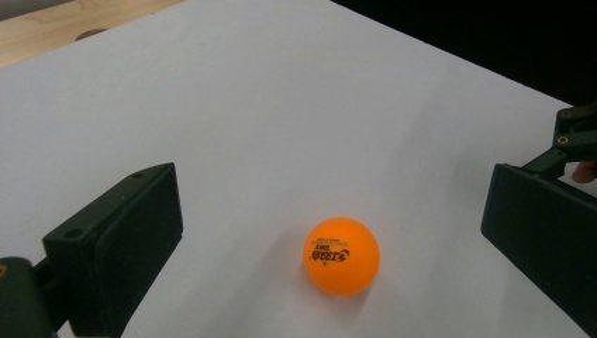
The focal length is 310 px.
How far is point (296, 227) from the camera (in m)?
0.191
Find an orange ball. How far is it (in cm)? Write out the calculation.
Pixel: (341, 249)
Endpoints: (341, 217), (341, 295)
Span in the image = 295 - 217 = 78 px
True span ≈ 3.8 cm
Distance from the camera = focal length · true span / span in the image = 310 · 3.8 / 78 = 15.1 cm
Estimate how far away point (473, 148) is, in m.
0.270
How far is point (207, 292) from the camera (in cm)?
15.8
